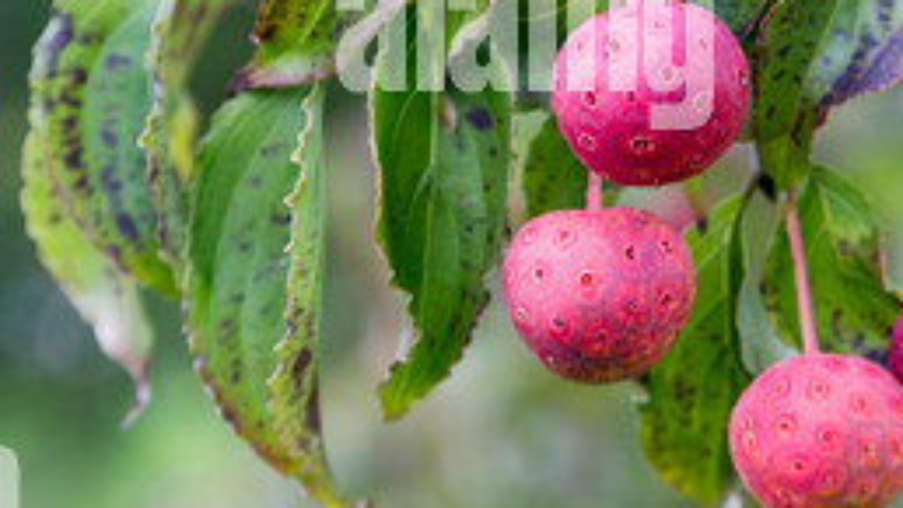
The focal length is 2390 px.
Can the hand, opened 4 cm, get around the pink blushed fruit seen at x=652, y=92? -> Yep
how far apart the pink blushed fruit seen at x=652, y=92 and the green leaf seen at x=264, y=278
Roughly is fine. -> I get 7 cm.
